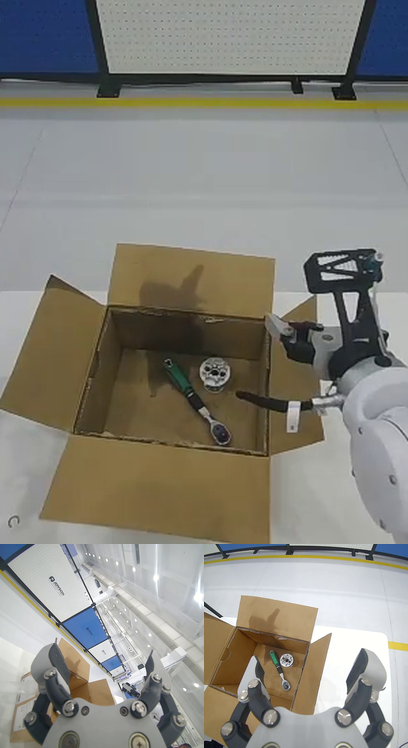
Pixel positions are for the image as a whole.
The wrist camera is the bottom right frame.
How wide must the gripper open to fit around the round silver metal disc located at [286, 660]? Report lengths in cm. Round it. 6 cm
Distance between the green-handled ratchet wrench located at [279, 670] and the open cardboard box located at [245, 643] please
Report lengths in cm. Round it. 19 cm
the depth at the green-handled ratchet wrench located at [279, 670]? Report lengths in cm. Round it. 45 cm
